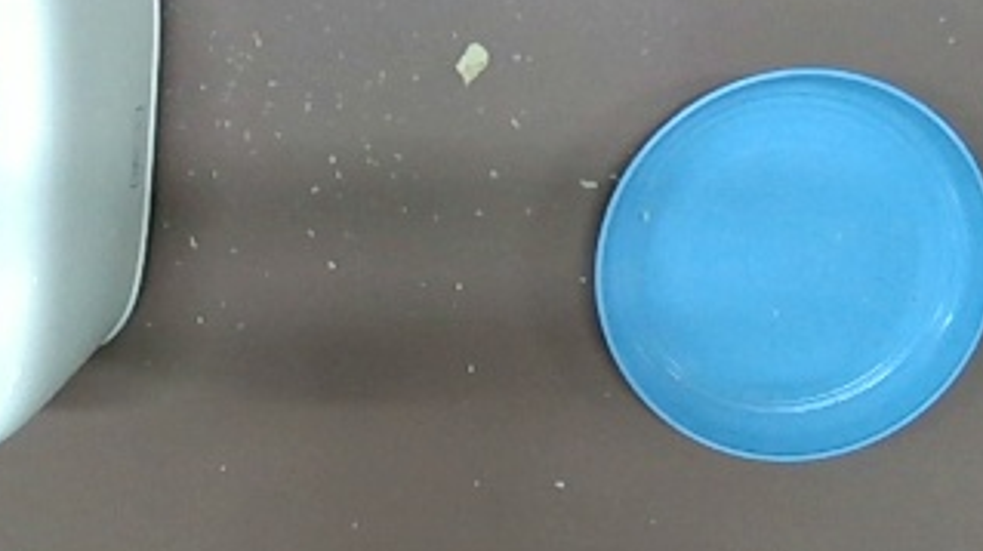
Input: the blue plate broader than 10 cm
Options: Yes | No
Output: Yes
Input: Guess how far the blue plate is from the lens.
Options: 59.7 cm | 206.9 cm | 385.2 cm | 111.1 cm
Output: 59.7 cm
